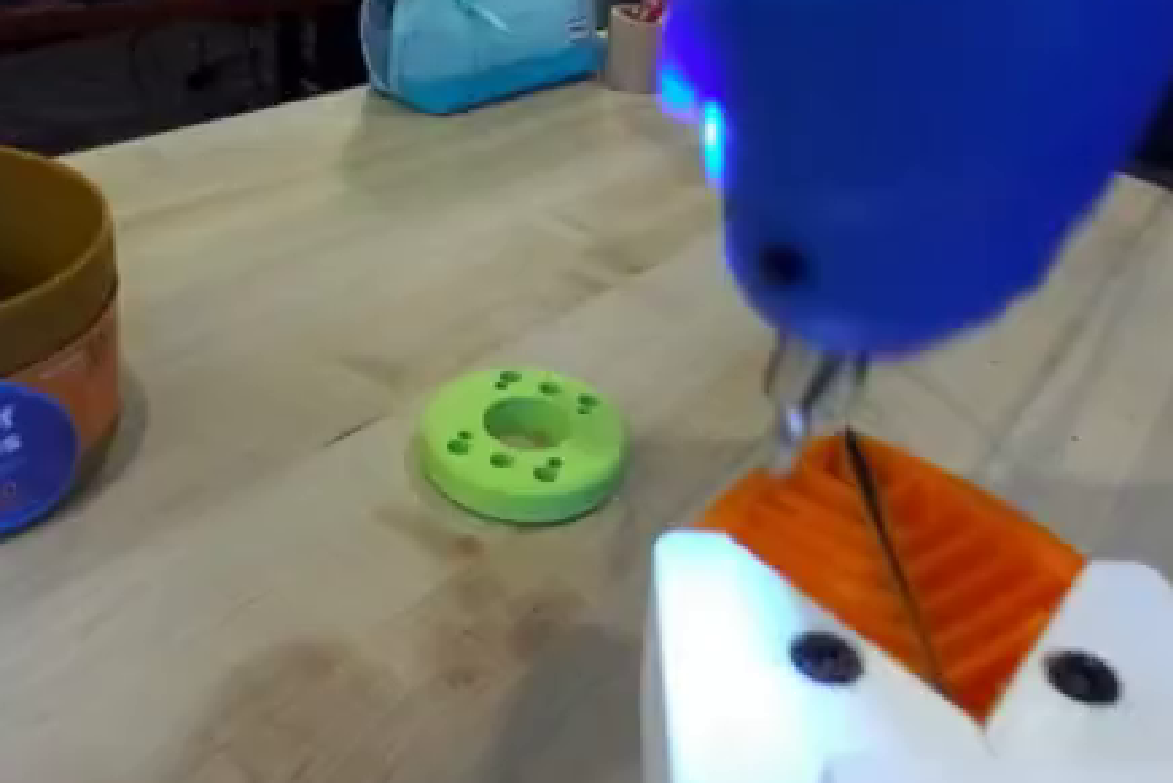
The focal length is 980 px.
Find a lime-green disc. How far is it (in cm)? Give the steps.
Location: (520, 439)
Endpoints: (421, 431), (624, 459)
Size in the image = √((624 - 421)² + (459 - 431)²) = 205 px
True size ≈ 8.7 cm
Depth = focal length × true size / size in the image = 980 × 8.7 / 205 = 41.6 cm
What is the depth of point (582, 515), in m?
0.419
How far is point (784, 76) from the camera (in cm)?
8.9
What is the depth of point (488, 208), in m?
0.645
